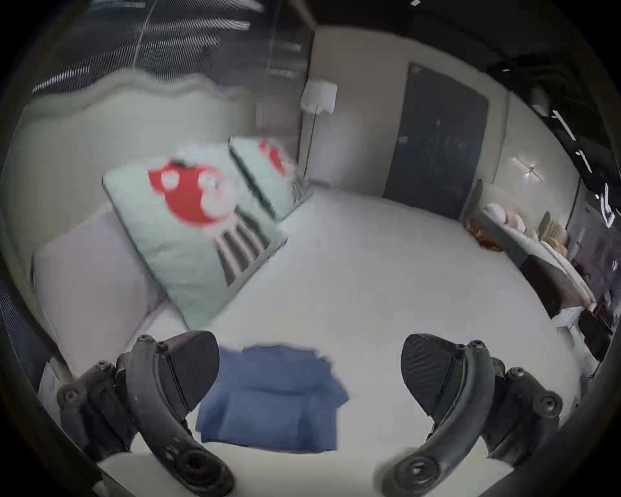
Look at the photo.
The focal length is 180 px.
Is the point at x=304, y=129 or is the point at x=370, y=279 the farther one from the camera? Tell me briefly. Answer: The point at x=304, y=129, I'd say.
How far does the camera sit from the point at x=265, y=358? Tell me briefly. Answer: The depth is 30.1 centimeters.
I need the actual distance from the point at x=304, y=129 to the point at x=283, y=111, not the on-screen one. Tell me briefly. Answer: 76.5 centimeters or so.
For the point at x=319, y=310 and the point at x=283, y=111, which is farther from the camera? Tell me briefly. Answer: Probably the point at x=283, y=111.
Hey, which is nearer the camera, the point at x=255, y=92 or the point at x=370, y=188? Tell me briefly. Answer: The point at x=255, y=92 is the nearer one.
